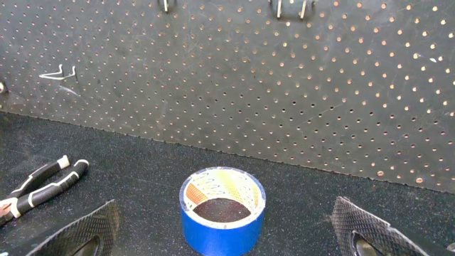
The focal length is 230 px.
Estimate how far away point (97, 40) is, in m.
0.371
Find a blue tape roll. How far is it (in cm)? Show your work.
Pixel: (217, 238)
Endpoints: (181, 211), (264, 211)
Size in the image = 264 - 181 = 83 px
Real size ≈ 8.2 cm
Depth = focal length · real size / size in the image = 230 · 8.2 / 83 = 22.7 cm
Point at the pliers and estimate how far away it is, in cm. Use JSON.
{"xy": [19, 203], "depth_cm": 27.3}
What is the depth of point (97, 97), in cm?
41.8
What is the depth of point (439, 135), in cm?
30.4
